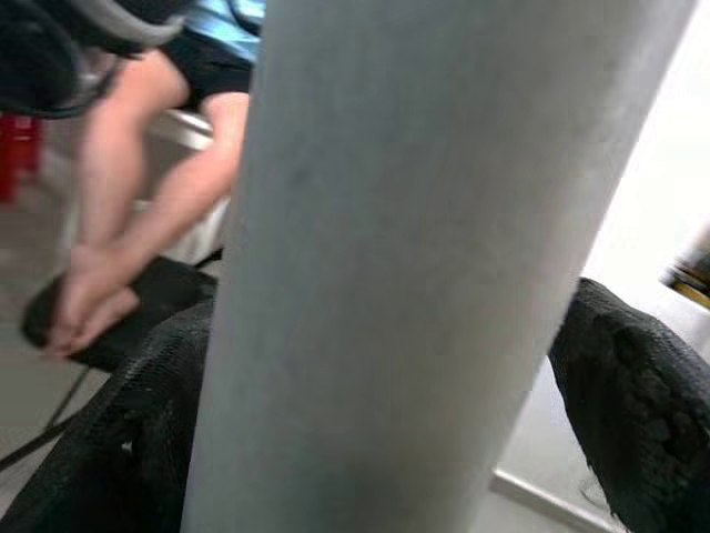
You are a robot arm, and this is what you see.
Order the point at (297,418) and the point at (563,384) by distance to the camera: which is closest?
the point at (297,418)

Guess how far the point at (105,471) is from the lens. Round it.
6 centimetres

Give me the depth of the point at (612,480). Round it.
7 centimetres

Distance from camera to the point at (183,499): does it exceed 8.2 centimetres?
no

At what distance from the camera does the point at (122,433) appear? Round it.
6 centimetres

Guess how far the point at (102,394) is from the lens. Round it.
6 centimetres

What is the distance between the point at (563,384) and the point at (297,418), measured point to point? Round it.
5 centimetres

